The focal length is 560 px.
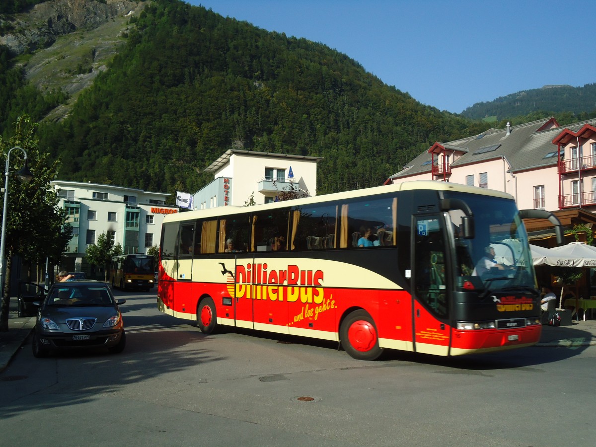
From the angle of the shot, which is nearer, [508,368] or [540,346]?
[508,368]

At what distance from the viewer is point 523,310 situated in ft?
33.6

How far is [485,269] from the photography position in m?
9.97

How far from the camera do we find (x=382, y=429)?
20.2 feet

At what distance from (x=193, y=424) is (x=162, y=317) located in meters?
17.2

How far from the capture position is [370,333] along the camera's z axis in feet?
37.3

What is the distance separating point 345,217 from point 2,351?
825 cm

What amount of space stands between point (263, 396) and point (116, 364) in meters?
4.29

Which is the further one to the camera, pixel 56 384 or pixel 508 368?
pixel 508 368

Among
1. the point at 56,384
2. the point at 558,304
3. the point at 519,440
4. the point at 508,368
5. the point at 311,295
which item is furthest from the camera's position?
the point at 558,304

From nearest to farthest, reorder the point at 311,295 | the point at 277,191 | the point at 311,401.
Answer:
the point at 311,401
the point at 311,295
the point at 277,191

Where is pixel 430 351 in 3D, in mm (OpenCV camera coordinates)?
(2393, 2312, 10086)

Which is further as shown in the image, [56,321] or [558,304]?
[558,304]

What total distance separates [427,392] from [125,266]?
133ft

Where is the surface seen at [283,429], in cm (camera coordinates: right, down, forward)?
(-16, 229, 620)

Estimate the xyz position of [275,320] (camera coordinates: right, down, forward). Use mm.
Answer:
(-564, 2410, 13922)

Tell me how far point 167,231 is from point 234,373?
950 cm

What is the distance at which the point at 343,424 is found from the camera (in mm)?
6398

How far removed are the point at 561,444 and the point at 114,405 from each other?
5.45 metres

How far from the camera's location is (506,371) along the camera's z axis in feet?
34.0

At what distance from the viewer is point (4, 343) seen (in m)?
13.9

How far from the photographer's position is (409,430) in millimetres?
6113

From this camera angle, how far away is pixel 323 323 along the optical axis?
12531 mm
